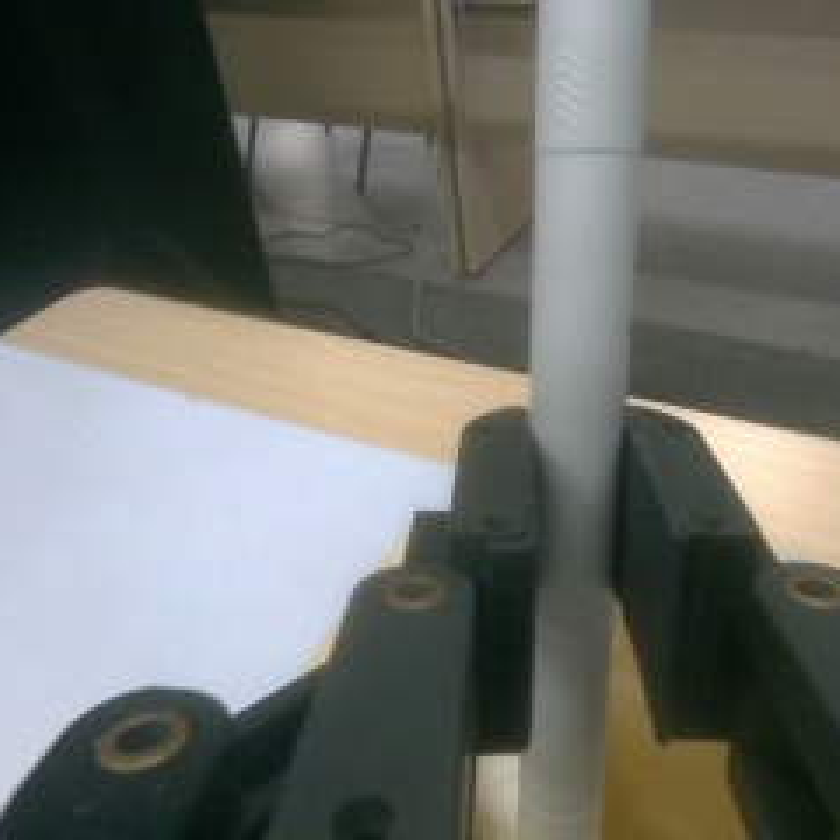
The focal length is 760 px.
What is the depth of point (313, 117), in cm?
176.5
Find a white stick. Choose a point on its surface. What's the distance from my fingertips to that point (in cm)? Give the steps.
Where the fingertips would meet: at (566, 464), depth ≈ 11.2 cm
White stick: at (572, 43), depth ≈ 8.1 cm
Forward = object depth − fingertip depth = 8.1 − 11.2 = -3.1 cm
Right of the fingertips ≈ -0.2 cm
Down from the fingertips ≈ -4.7 cm
Distance = √(forward² + right² + down²) = √((-3.1)² + (-0.2)² + (-4.7)²) = 5.6 cm
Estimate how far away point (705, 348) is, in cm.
157.2
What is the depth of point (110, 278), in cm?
134.1
